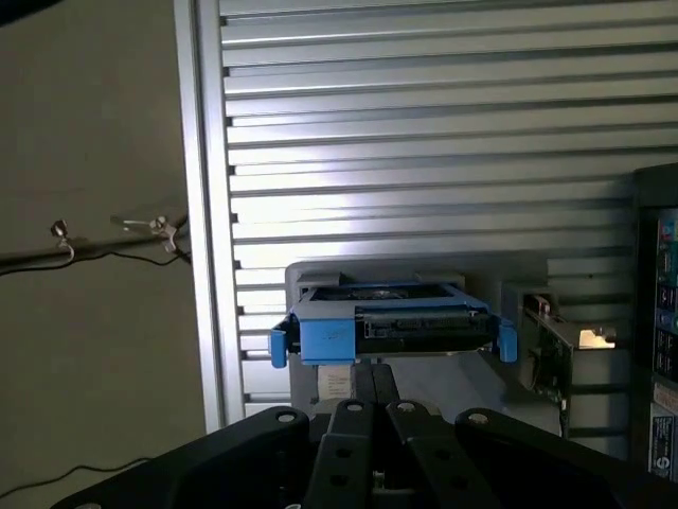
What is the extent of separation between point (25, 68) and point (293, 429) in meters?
1.603

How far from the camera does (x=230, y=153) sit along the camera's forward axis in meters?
0.350

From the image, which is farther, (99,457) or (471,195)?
(99,457)

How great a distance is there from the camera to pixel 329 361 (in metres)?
0.195

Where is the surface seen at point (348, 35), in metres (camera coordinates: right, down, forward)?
(0.008, -0.182, 0.337)

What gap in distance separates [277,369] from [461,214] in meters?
0.206

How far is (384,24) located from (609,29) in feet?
0.582

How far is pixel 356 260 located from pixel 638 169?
0.759 ft

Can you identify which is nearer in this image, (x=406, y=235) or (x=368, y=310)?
(x=368, y=310)

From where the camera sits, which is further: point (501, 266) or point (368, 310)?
point (501, 266)

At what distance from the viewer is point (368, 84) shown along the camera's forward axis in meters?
0.339

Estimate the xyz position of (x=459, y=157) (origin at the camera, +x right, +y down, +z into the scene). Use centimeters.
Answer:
(9.9, -8.3, 34.1)

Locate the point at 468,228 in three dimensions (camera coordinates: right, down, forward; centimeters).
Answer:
(10.8, -2.5, 34.7)

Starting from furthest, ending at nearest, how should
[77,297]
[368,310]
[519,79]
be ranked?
[77,297]
[519,79]
[368,310]

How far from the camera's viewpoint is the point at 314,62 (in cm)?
34.0

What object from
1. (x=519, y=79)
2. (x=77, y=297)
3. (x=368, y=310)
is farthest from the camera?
(x=77, y=297)

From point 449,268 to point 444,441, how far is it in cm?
27.1

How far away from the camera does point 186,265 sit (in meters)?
1.237

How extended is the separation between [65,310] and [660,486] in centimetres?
152.0

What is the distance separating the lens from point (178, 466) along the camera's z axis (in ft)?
0.269

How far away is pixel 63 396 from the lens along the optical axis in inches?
51.85

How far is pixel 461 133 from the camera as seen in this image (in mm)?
339

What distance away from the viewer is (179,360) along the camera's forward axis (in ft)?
4.157
